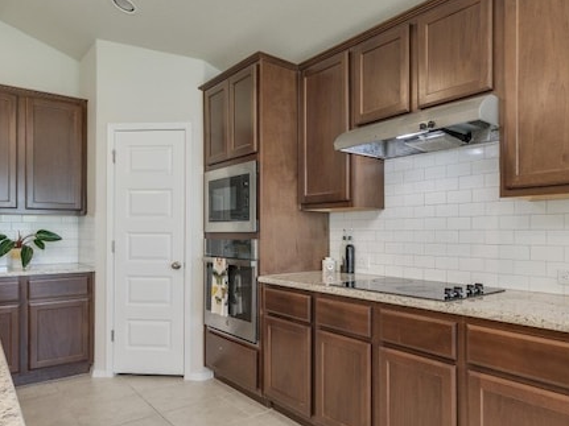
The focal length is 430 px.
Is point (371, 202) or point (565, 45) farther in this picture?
point (371, 202)

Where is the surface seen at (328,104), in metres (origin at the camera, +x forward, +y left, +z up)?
(2.95, -0.30, 0.73)

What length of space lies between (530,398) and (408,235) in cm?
136

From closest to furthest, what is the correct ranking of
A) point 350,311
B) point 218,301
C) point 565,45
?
point 565,45 → point 350,311 → point 218,301

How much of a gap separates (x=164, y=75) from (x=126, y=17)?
0.53 m

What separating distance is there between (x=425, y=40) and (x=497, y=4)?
0.39m

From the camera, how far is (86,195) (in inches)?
161

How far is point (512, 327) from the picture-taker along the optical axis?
63.5 inches

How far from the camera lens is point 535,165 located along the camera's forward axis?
1.86 metres

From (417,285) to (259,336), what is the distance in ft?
3.96

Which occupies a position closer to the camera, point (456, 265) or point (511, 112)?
point (511, 112)

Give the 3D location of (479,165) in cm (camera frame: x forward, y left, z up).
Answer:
(238, -110, 27)

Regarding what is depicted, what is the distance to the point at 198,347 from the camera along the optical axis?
11.9 feet

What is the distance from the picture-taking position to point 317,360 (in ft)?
8.32

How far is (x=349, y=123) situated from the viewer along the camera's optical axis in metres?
2.77

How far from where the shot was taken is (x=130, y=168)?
3.79 metres

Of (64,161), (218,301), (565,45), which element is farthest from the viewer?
(64,161)

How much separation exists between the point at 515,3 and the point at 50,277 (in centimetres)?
374

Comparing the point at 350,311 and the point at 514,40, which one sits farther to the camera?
the point at 350,311

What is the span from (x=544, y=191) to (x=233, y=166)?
215cm

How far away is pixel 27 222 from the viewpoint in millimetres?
4146

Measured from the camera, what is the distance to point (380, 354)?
214 cm

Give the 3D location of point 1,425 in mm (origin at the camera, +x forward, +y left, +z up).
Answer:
(738, 465, -352)
